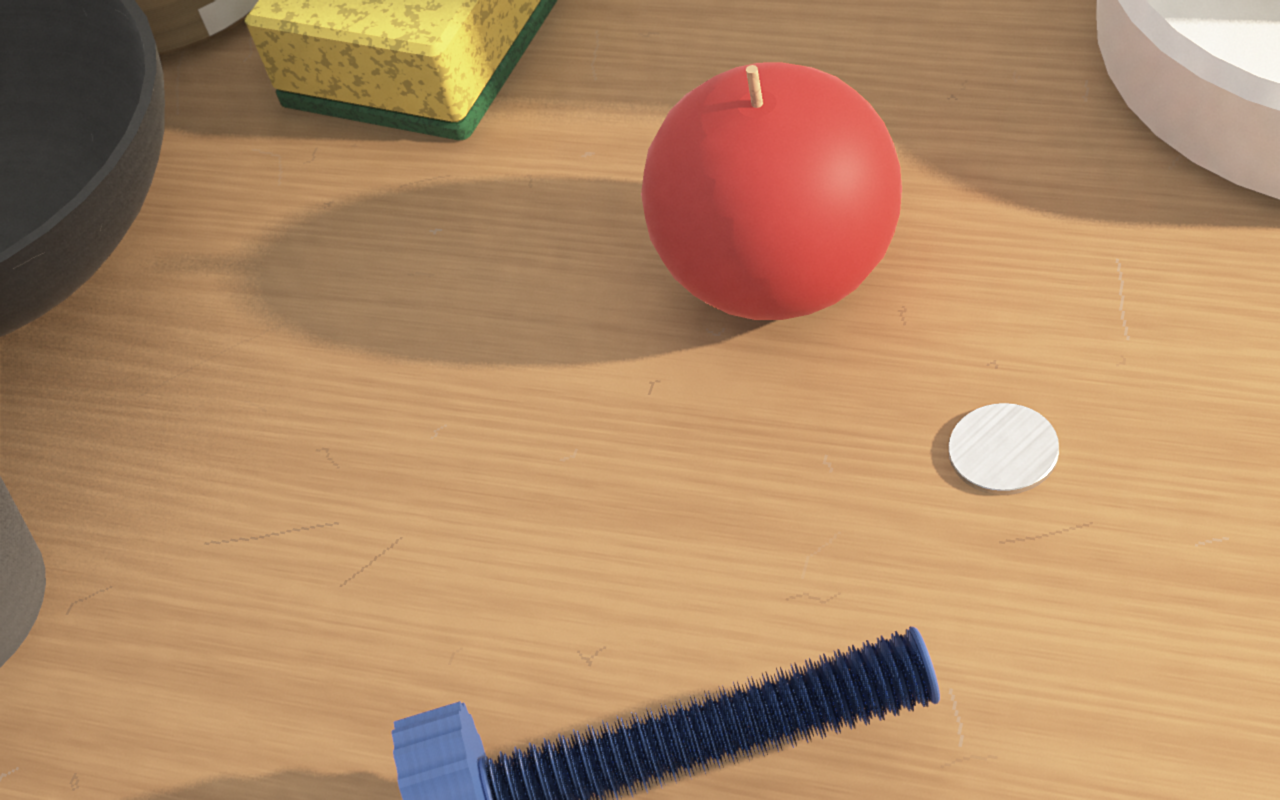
Question: Depth estimate for the bolt at (815, 697), please. Report lengths in mm. Roughly is fine.
Answer: 353

Question: Quick check: how far is the coin at (1003, 449) from the bolt at (815, 697) in mm? Roughly is fine.
Answer: 85

Question: Pick the nearer of the spot at pixel (1077, 783) and the spot at pixel (10, 316).
Answer: spot at pixel (1077, 783)

